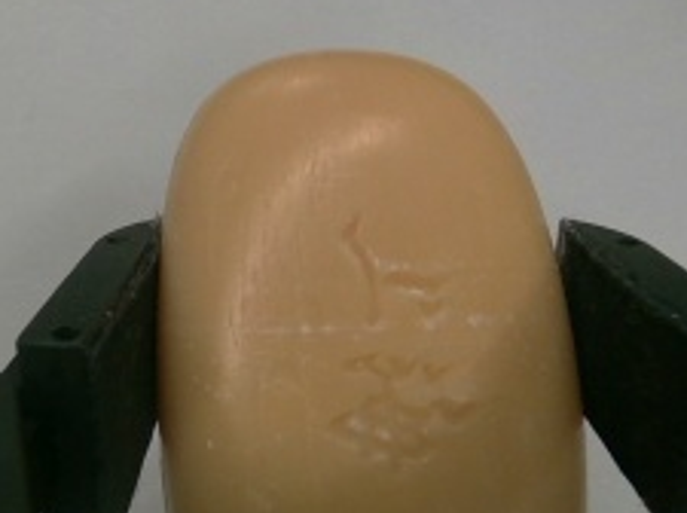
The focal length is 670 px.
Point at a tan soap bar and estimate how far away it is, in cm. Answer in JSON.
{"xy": [370, 401], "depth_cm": 7.8}
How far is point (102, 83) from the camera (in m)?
0.216
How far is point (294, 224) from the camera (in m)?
0.086
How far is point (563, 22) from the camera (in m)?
0.234
